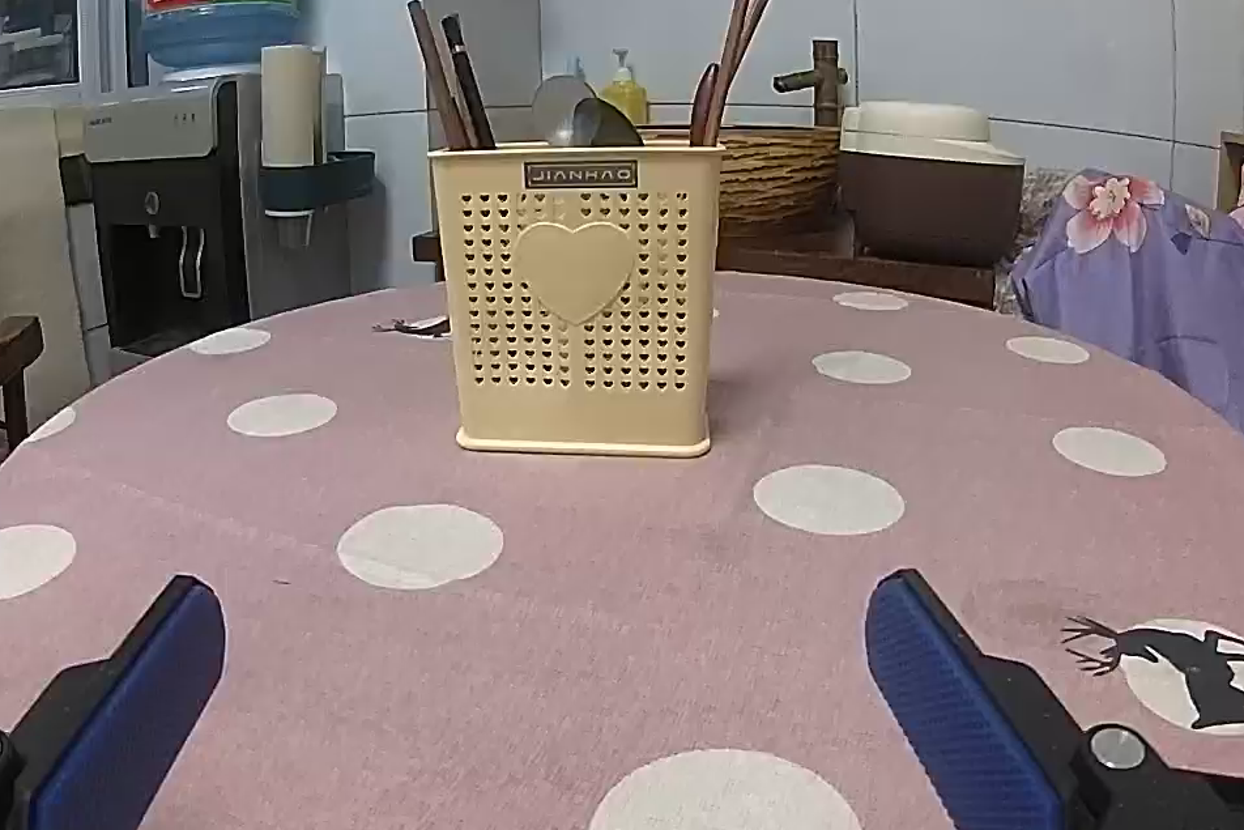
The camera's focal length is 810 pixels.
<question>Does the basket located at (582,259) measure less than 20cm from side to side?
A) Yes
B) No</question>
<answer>A</answer>
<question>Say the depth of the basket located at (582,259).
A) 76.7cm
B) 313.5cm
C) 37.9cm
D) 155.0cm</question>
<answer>C</answer>
